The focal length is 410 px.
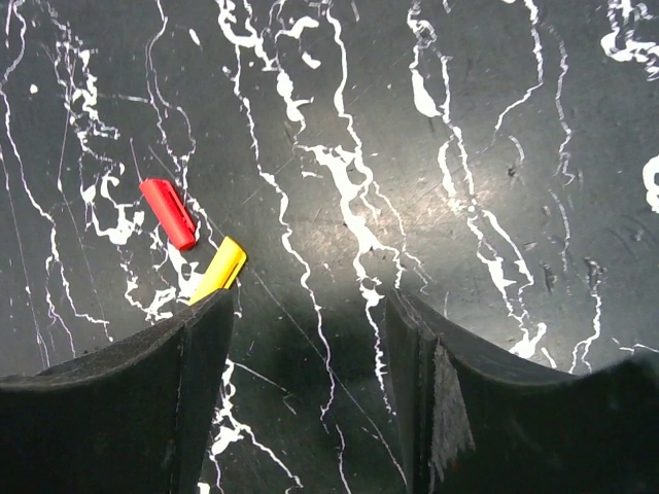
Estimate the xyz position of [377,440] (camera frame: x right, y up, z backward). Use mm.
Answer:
(24, -98, -208)

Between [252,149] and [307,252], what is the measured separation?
0.210ft

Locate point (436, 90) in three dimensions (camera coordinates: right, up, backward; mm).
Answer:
(56, 85, -213)

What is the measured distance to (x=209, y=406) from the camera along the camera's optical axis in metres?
0.114

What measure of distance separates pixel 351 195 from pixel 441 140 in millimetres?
55

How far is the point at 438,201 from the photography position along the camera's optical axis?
0.210 metres

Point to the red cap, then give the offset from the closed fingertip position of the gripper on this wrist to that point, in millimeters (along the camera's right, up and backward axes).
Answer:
(167, 213), offset (-78, 37, -65)

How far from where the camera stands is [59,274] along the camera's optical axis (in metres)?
0.230

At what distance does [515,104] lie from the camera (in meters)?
0.208

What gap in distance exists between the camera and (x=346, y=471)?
0.208 meters

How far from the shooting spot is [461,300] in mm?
206

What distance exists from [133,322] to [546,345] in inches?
8.62

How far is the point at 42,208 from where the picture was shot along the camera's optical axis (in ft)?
0.763

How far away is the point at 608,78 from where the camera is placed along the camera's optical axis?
0.668ft

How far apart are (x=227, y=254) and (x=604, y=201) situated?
0.634ft

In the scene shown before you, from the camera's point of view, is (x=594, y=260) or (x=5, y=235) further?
(x=5, y=235)

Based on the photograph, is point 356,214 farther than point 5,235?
No

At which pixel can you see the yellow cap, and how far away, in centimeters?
(218,270), 21.0 centimeters
